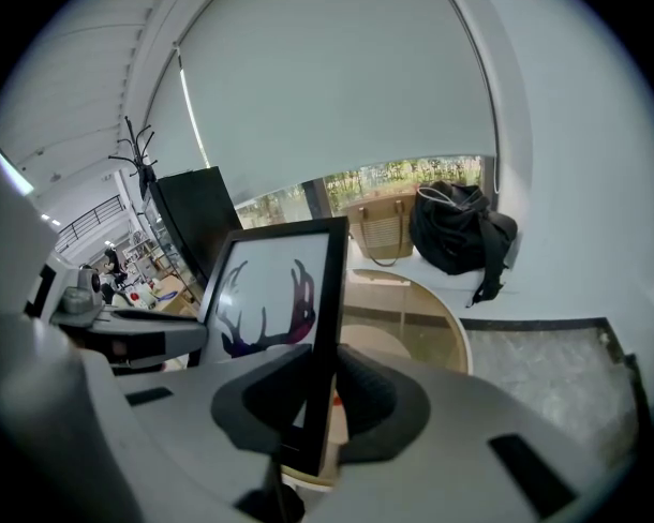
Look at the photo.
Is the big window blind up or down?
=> It's mostly down, with just a strip of window showing at the bottom.
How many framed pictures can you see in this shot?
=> Just one
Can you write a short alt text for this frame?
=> Fisheye view of a gripper at a framed antler picture, with a round table, a tan handbag and a black bundle by a window behind it.
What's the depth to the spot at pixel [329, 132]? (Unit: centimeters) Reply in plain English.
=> I'd estimate 60.7 centimeters.
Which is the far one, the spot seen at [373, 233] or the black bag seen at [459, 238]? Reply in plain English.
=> Probably the spot seen at [373, 233].
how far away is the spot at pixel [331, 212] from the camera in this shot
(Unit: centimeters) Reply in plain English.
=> I'd estimate 100.3 centimeters.
